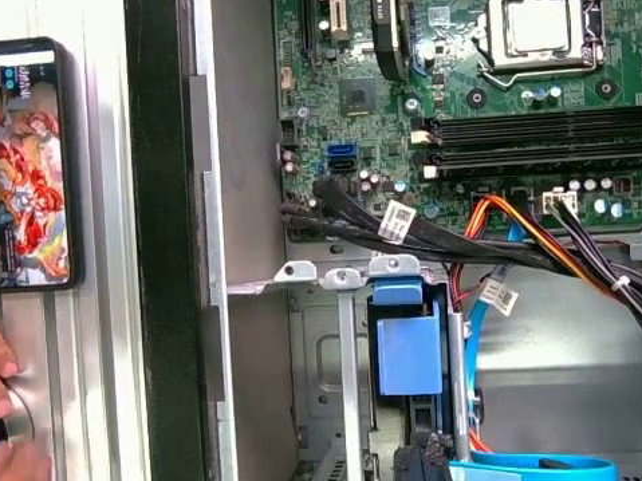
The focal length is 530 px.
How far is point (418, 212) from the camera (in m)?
0.317
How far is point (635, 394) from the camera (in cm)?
32.5
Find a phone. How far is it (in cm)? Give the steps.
Pixel: (20, 161)
Opposite edges: (10, 40), (26, 291)
Apparent span = sqrt((26 - 10)^2 + (291 - 40)^2) = 252 px
Actual span ≈ 16.6 cm
Distance from the camera = focal length * actual span / apparent span = 530 * 16.6 / 252 = 34.9 cm
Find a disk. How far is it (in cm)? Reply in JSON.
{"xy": [408, 350], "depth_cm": 17.9}
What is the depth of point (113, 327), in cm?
35.8
